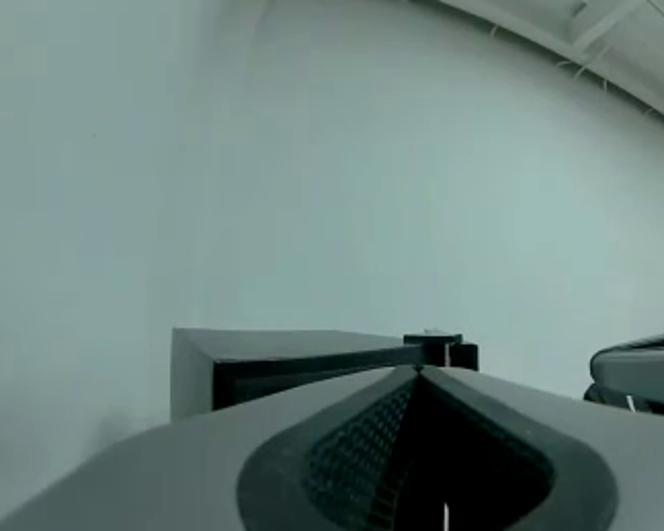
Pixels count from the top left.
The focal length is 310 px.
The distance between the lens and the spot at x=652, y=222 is 141 centimeters.
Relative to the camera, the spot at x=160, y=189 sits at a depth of 96 centimeters.
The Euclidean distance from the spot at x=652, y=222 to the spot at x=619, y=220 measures 43 centimeters.
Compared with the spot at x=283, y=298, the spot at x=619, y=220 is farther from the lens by 24 centimeters.
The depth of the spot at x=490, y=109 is 132 centimeters.
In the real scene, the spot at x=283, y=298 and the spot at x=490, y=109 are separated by 135 centimeters, point to point.
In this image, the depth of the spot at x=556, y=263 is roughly 130 centimeters.
